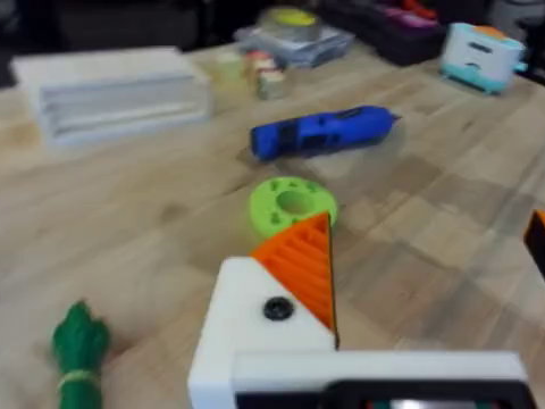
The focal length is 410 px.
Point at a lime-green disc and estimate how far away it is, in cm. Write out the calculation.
Pixel: (287, 199)
Edge pixels: (249, 211), (332, 195)
Apparent size = √((332 - 249)² + (211 - 195)²) = 85 px
True size ≈ 8.8 cm
Distance = focal length · true size / apparent size = 410 · 8.8 / 85 = 42.4 cm
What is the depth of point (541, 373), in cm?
34.4
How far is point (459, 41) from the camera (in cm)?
76.0
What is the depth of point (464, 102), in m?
0.733
